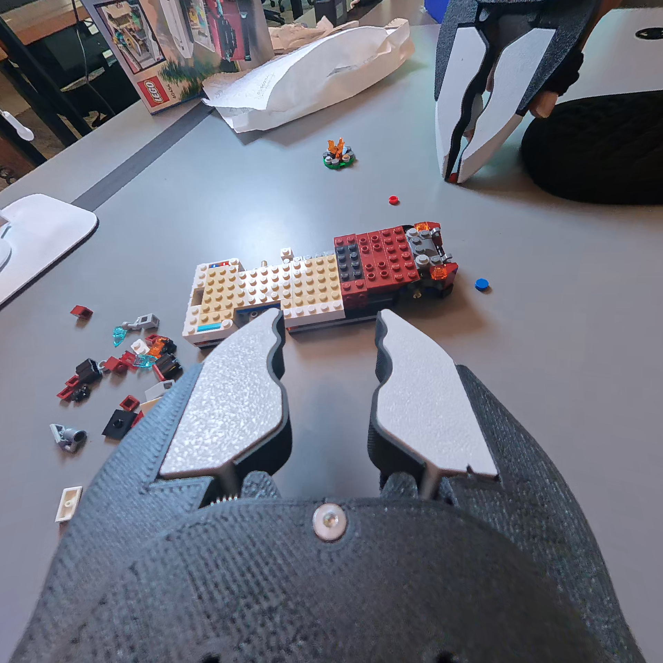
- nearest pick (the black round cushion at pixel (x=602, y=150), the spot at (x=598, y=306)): spot at (x=598, y=306)
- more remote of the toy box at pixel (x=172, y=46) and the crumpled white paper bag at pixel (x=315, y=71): toy box
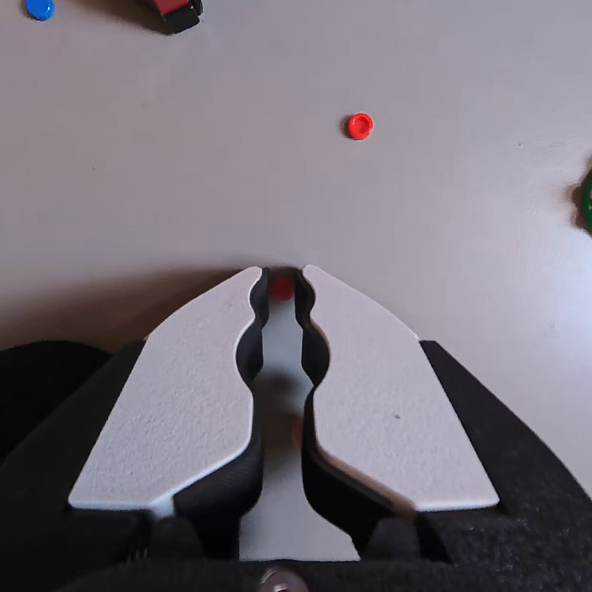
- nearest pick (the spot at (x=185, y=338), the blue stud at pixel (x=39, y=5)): spot at (x=185, y=338)
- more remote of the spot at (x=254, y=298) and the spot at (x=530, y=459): spot at (x=254, y=298)
